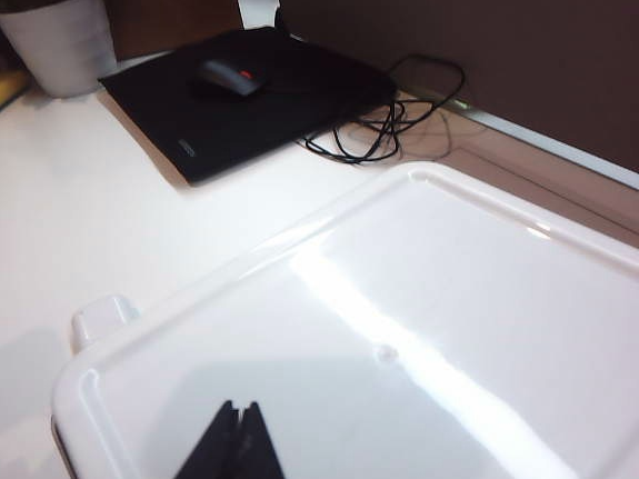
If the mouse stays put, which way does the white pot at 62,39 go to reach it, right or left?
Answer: Right.
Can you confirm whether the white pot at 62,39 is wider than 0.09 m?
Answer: Yep.
